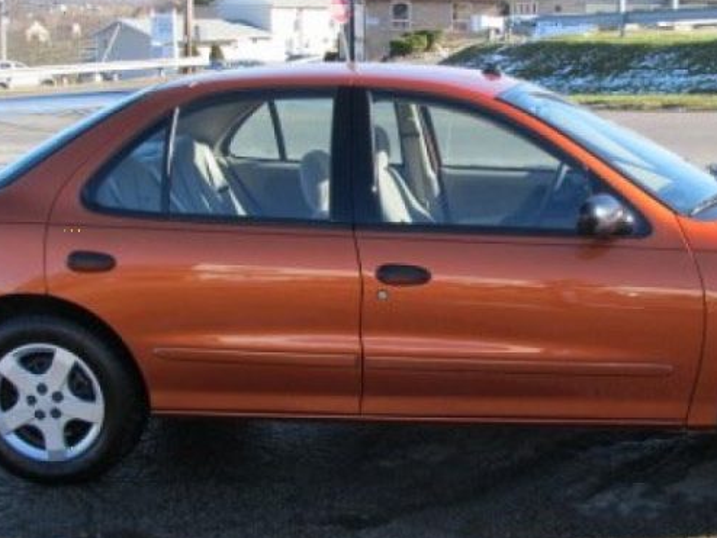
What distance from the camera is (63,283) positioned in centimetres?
420

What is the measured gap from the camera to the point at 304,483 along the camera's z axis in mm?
4313

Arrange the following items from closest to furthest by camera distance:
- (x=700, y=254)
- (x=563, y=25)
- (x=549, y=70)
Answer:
(x=700, y=254)
(x=549, y=70)
(x=563, y=25)

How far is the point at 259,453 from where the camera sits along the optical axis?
4650mm

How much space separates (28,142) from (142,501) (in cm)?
1453

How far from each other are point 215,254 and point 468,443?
4.48 feet

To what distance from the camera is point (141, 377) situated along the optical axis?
427 centimetres

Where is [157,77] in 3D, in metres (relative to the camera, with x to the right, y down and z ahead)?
(-7.91, -7.61, 44.65)

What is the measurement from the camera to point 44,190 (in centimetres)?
431

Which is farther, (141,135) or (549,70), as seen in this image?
(549,70)

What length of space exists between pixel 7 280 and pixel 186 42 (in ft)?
140

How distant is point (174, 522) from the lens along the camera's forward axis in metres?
4.04

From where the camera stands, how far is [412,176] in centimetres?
422

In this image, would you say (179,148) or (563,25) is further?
(563,25)

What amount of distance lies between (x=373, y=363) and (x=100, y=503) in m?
1.16

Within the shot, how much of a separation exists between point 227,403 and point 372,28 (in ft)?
255

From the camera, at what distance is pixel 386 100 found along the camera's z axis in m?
4.22

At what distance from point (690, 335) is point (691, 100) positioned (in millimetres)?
21436

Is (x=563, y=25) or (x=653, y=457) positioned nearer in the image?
(x=653, y=457)

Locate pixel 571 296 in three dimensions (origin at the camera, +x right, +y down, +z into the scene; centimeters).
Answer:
(74, 10, 378)

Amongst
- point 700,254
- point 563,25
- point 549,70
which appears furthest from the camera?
point 563,25

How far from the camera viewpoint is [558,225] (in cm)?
388

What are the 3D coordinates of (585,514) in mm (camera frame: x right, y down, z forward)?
(812, 877, 3906)
